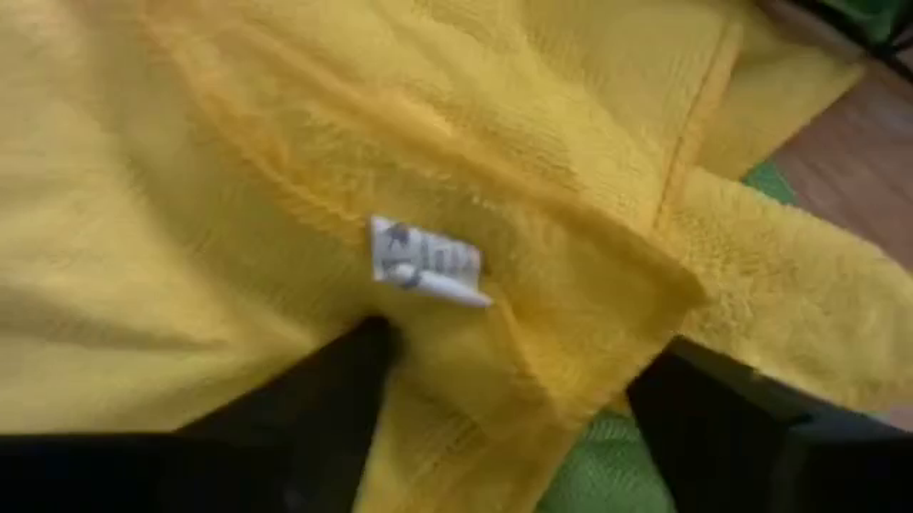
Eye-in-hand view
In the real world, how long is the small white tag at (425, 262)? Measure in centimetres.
2.2
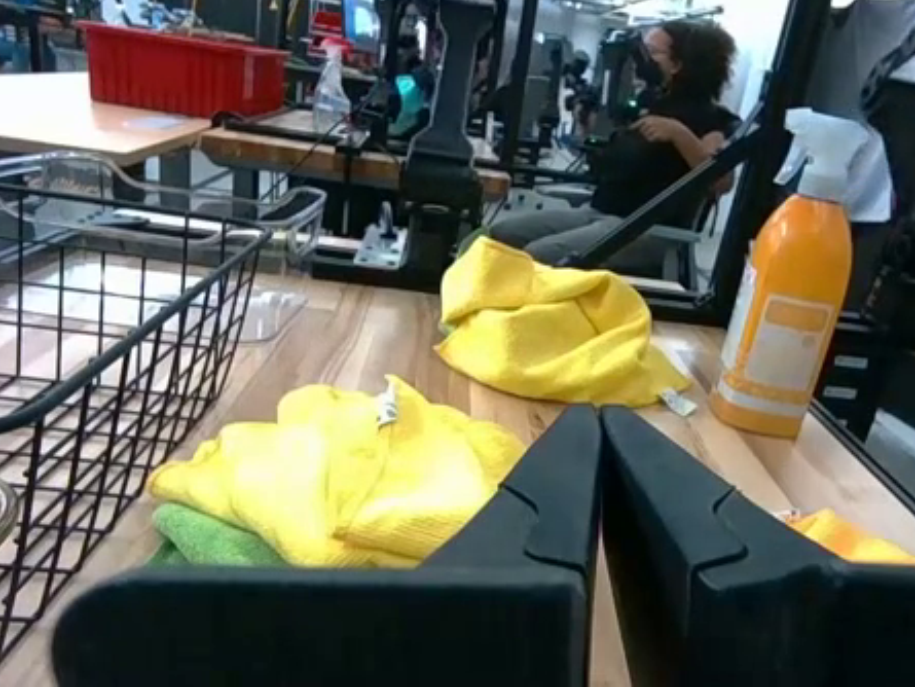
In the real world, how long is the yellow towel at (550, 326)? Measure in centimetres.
21.3
